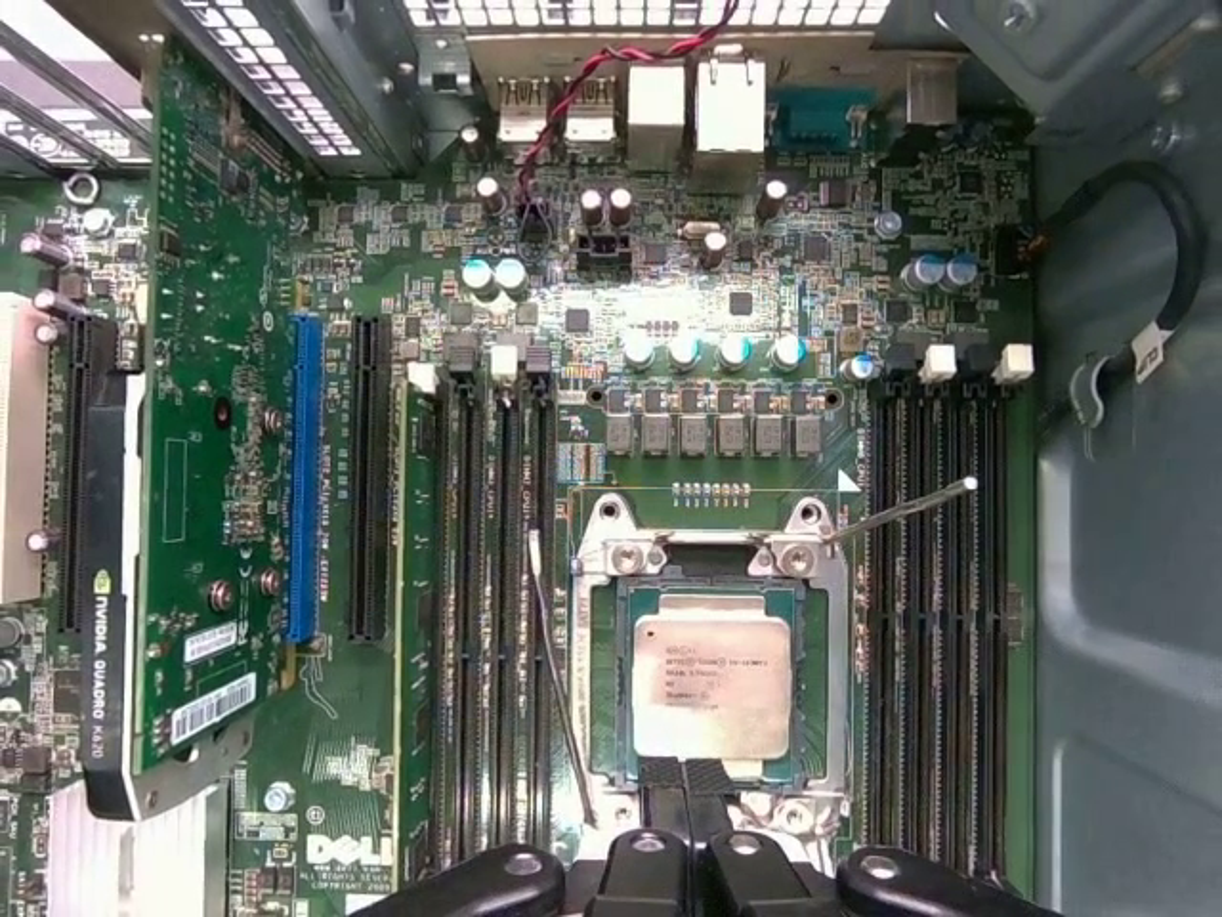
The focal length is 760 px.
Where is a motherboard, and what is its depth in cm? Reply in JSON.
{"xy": [443, 434], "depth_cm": 20.8}
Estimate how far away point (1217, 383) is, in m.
0.153
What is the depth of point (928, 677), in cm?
20.6
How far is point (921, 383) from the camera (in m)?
0.200
